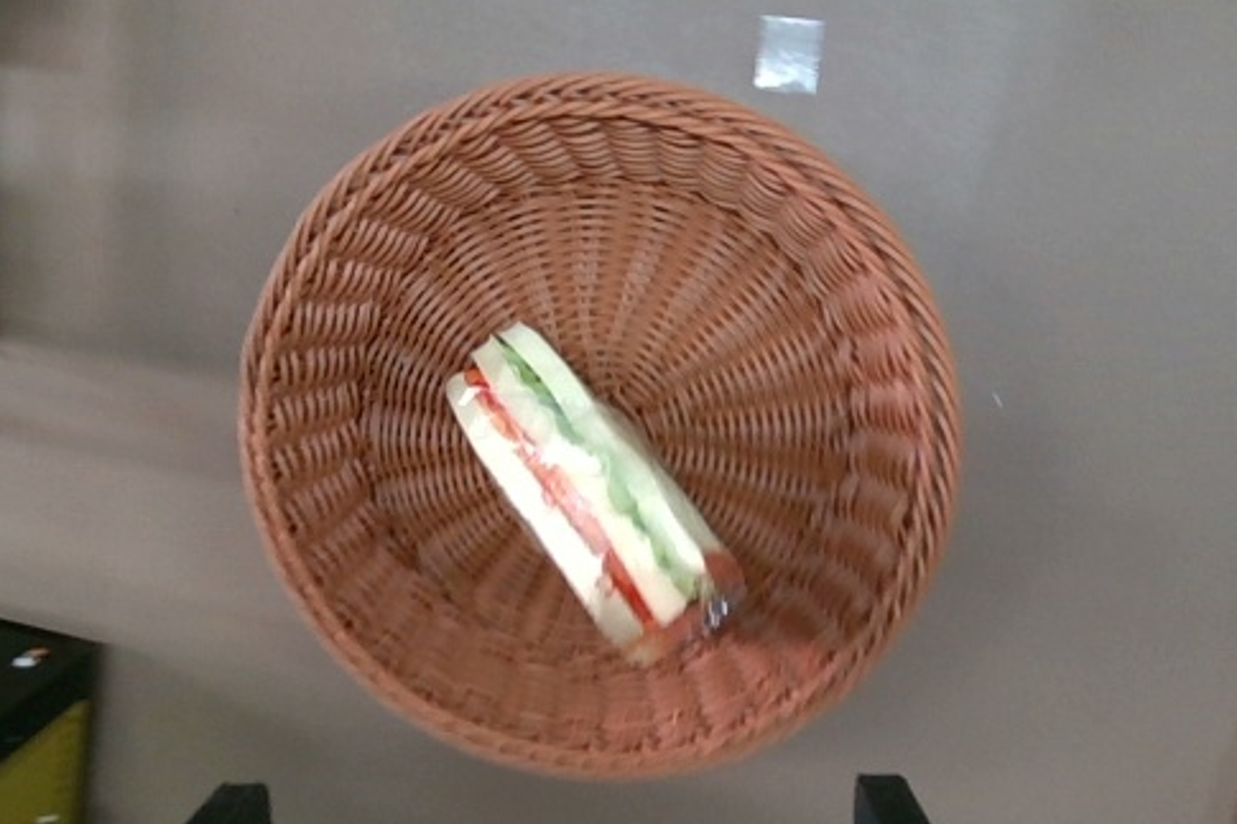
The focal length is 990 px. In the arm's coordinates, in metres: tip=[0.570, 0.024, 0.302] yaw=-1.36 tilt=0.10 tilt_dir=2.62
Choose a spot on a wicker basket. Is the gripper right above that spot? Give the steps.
Wicker basket: at (355, 292)
Spot straight below the gripper: (640, 395)
Error right in the image ≈ -0.122 m
Error up in the image ≈ 0.049 m
Image right, in the arm's axes = (cos(yaw), sin(yaw)) = (cos(-1.36), sin(-1.36)) = (0.209, -0.978)
Image up, in the arm's axes = (-sin(yaw), cos(yaw)) = (0.978, 0.209)
Move = error right × image right + error up × image up = -0.122 × (0.209, -0.978) + 0.049 × (0.978, 0.209) = (0.022, 0.130) m
Target = tip + move = (0.570, 0.024) + (0.022, 0.130) = (0.592, 0.154) m
Length of the move = √(0.022² + 0.130²) = 0.132 m
Lined up (within 0.02 m)? 0.132 ≥ 0.02, so no
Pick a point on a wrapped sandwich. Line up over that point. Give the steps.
Wrapped sandwich: at (585, 496)
Spot straight below the gripper: (640, 395)
Error right in the image ≈ -0.018 m
Error up in the image ≈ -0.023 m
Image right, in the arm's axes = (cos(yaw), sin(yaw)) = (cos(-1.36), sin(-1.36)) = (0.209, -0.978)
Image up, in the arm's axes = (-sin(yaw), cos(yaw)) = (0.978, 0.209)
Move = error right × image right + error up × image up = -0.018 × (0.209, -0.978) + (-0.023) × (0.978, 0.209) = (-0.026, 0.013) m
Target = tip + move = (0.570, 0.024) + (-0.026, 0.013) = (0.544, 0.037) m
Length of the move = √((-0.026)² + 0.013²) = 0.029 m
Lined up already (within 0.02 m)? 0.029 ≥ 0.02, so no
